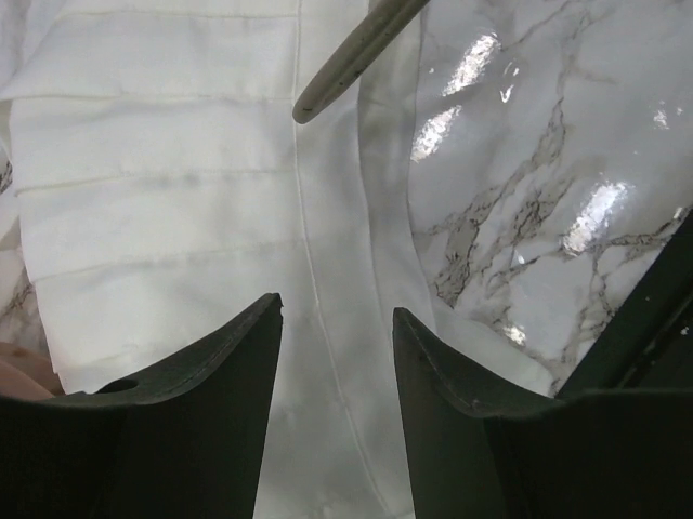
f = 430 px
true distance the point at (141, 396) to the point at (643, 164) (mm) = 240
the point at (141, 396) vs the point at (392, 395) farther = point at (392, 395)
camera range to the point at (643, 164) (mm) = 210
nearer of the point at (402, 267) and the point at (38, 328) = point at (402, 267)
